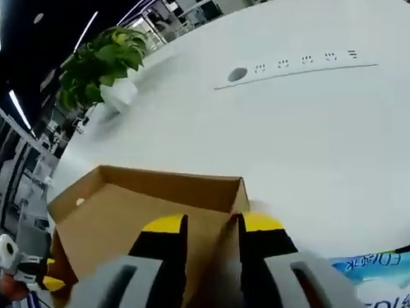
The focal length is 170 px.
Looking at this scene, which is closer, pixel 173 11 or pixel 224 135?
pixel 224 135

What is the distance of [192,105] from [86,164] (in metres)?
0.50

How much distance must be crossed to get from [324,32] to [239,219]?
380 millimetres

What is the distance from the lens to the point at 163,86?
461 mm

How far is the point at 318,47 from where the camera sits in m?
0.21

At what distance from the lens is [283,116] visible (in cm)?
19.5

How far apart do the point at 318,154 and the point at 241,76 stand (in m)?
0.20

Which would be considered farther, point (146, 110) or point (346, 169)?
point (146, 110)

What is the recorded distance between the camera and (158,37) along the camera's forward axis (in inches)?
159.53

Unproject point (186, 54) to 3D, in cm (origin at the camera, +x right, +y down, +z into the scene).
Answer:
(-7.0, -34.5, 53.4)

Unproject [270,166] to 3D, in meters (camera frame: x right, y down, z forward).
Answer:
(0.070, 0.014, 0.175)

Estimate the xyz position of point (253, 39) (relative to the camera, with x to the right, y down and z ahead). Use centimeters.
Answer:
(11.8, -28.0, 34.5)

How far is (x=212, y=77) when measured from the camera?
13.35 inches

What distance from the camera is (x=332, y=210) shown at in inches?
4.57

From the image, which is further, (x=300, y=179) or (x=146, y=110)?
(x=146, y=110)

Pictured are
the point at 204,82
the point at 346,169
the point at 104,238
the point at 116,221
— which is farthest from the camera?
the point at 204,82

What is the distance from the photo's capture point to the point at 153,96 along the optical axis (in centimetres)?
46.6

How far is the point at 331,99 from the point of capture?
165mm

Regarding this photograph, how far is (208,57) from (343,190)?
43.6 cm

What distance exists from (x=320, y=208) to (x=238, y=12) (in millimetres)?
790

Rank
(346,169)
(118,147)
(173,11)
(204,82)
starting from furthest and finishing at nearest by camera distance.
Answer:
(173,11) > (118,147) > (204,82) > (346,169)

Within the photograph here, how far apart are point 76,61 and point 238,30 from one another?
50.2 centimetres

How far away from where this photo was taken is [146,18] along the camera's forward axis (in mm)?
4128
